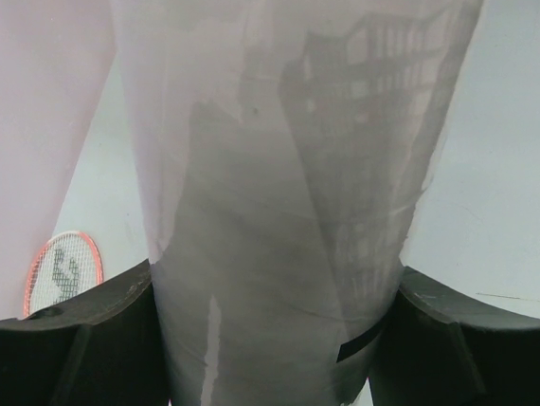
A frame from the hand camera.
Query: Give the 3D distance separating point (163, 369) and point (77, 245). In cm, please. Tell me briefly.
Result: About 56.6 centimeters apart.
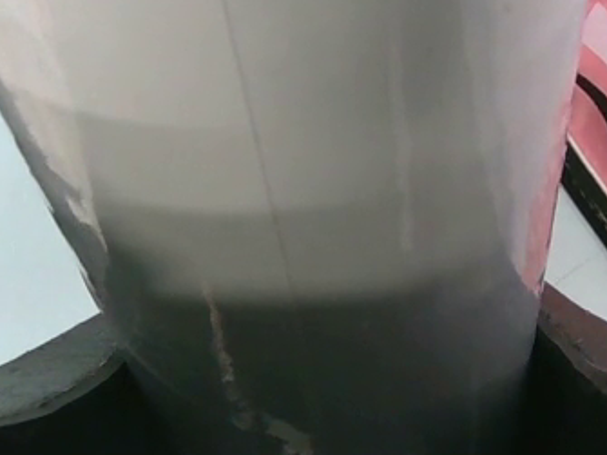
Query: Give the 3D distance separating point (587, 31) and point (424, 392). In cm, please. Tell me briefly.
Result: About 38.2 centimeters apart.
